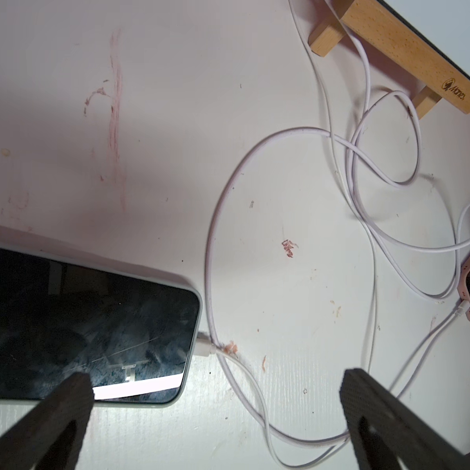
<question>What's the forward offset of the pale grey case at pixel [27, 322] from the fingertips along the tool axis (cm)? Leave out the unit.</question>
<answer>4.3</answer>
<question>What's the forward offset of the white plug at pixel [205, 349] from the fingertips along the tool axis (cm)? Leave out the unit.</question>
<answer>6.9</answer>
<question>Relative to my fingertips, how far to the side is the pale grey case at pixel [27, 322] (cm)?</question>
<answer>left: 10.1</answer>
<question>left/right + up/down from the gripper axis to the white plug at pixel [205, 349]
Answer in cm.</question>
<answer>left: 0.9 and down: 6.5</answer>
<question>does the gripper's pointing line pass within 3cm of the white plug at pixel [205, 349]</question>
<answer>nope</answer>
